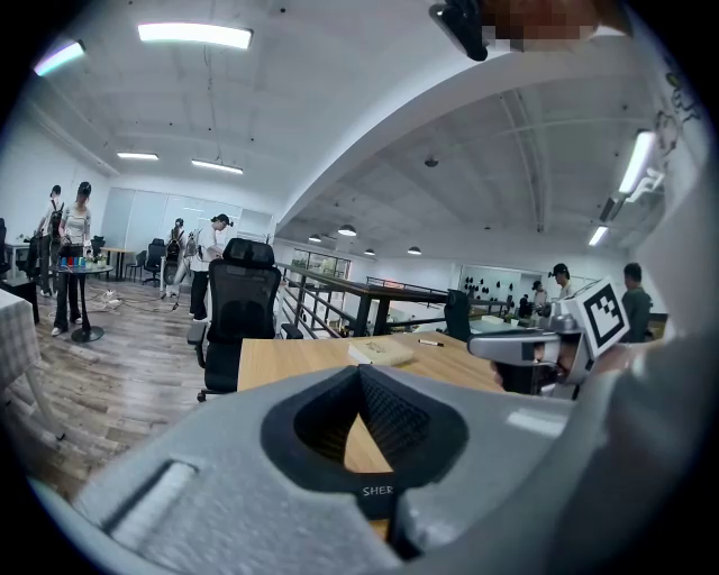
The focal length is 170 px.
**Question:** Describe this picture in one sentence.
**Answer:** A fisheye view from a grey gripper shows a bright room with a wooden floor, desks and chairs, where several people are standing, and a second gripper with a black-and-white marker is on the right.

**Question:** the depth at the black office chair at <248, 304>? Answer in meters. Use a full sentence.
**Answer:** The camera is separated from the black office chair at <248, 304> by 1.08 m.

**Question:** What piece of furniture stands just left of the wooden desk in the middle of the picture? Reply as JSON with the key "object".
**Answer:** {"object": "black office chair"}

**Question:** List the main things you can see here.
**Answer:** grippers, desk, chairs, people, railing, ceiling lights, round table

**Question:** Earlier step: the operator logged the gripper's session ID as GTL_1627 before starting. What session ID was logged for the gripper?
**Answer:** GTL_1627

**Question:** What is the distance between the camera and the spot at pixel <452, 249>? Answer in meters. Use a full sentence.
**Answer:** The distance between the lens and the spot at pixel <452, 249> is 5.86 m.

